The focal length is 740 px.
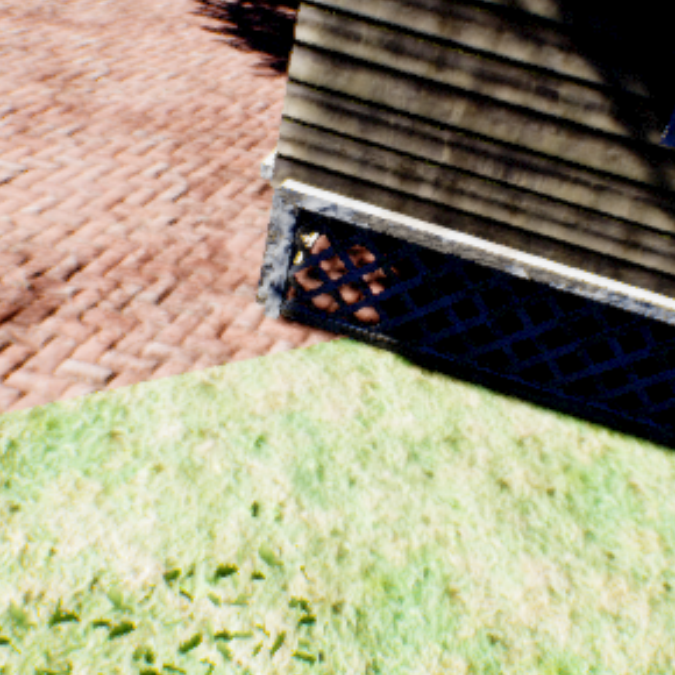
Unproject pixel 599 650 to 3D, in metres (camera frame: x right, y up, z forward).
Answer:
(1.27, -1.47, 3.74)

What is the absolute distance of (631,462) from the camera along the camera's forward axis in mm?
4760

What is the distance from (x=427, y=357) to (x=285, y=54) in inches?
233

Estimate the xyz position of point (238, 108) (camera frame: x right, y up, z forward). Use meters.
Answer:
(-1.04, 2.48, 7.81)

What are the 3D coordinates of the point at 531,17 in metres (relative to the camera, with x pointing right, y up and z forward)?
(1.01, 1.66, 3.57)

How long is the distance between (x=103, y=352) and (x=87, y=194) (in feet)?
6.16

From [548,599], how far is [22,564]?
2.48m

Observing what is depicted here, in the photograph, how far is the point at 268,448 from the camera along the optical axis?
4.35 meters

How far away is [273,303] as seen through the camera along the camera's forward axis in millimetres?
5123

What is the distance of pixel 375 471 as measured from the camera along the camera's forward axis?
171 inches

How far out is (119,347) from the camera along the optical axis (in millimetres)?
4718

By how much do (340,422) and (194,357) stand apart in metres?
1.00

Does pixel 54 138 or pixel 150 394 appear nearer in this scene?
pixel 150 394

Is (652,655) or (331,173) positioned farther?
(331,173)

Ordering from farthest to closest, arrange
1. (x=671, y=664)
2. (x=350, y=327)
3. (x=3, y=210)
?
(x=3, y=210) > (x=350, y=327) > (x=671, y=664)

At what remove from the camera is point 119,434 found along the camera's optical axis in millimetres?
4229

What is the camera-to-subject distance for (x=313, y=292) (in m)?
5.08

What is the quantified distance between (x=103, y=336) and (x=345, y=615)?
225 cm

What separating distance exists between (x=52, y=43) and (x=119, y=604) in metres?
6.85

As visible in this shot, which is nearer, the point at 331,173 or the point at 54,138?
the point at 331,173

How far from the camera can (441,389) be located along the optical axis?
4964 millimetres

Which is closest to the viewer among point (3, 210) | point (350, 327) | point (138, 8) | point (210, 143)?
point (350, 327)

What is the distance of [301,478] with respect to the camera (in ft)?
13.9
